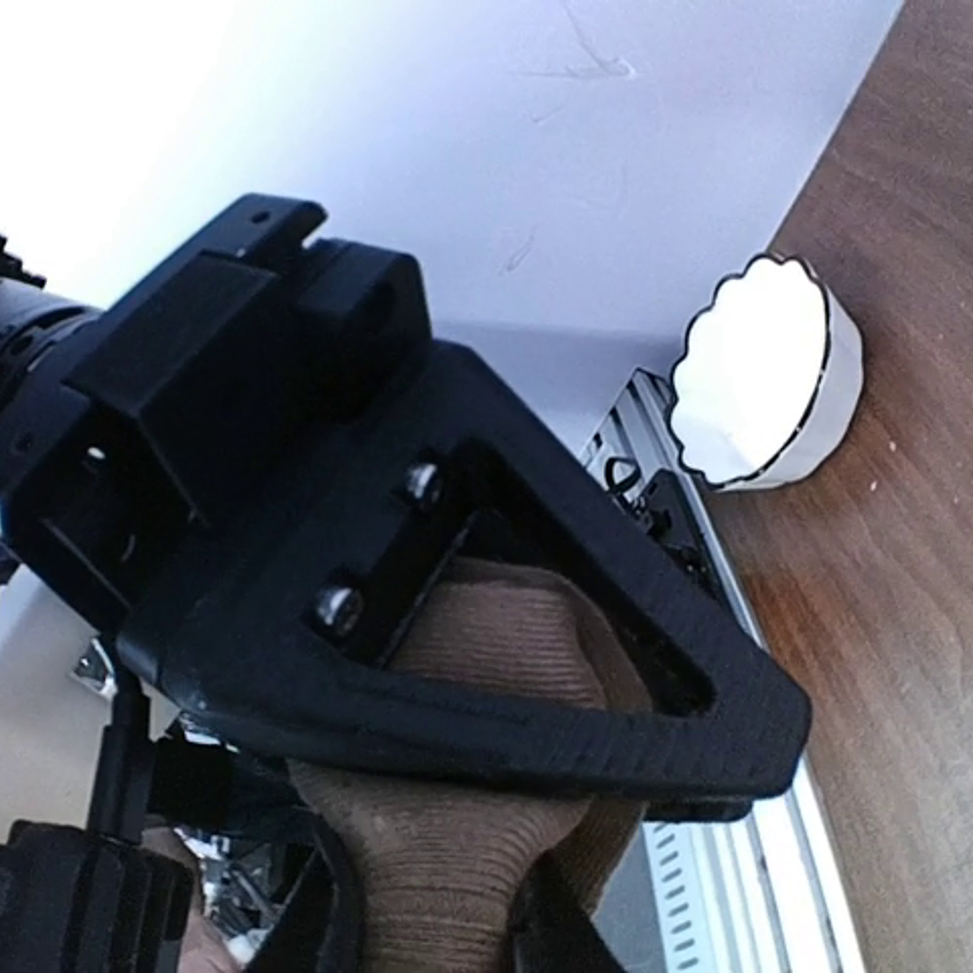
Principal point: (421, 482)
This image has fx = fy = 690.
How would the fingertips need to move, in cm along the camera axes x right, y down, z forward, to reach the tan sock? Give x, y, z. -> (0.4, -1.2, -2.0)
